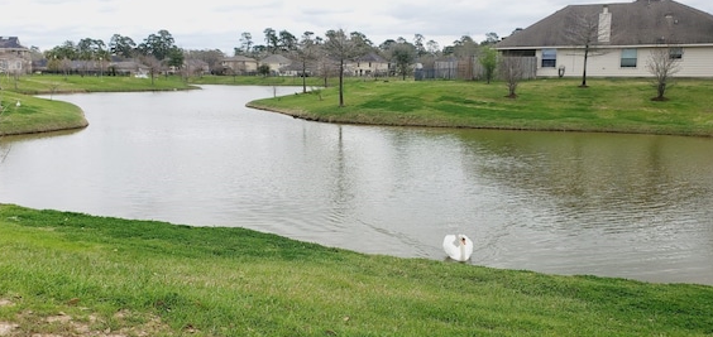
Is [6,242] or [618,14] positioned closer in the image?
[6,242]

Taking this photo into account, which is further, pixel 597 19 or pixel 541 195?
pixel 597 19

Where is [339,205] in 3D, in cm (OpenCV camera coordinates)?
(-51, 109, 1847)

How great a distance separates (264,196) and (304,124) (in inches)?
1023

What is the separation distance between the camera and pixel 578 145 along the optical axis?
3332 cm

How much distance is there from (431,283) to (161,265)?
4.27m

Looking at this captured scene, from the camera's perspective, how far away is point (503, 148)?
1263 inches

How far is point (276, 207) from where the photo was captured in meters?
18.1

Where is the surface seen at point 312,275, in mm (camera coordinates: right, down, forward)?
(-677, 1668, 9673)

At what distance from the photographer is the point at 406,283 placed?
995 centimetres

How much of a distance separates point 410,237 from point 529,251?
283 cm

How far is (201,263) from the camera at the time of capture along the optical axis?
395 inches

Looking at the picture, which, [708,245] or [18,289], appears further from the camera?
[708,245]

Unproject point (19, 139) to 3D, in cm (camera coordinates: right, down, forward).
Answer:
(-1855, -160, 3435)

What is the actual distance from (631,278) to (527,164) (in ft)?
47.6

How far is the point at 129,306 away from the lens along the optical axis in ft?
21.7

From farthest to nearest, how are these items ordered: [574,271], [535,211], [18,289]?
[535,211] > [574,271] > [18,289]

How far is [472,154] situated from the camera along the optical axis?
29.6 metres

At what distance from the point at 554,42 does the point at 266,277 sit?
5335 cm

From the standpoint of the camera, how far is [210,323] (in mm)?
6335

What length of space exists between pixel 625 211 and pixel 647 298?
925cm

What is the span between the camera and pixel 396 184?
21766 millimetres

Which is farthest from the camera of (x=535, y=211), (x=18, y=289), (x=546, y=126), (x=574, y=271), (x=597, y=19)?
(x=597, y=19)
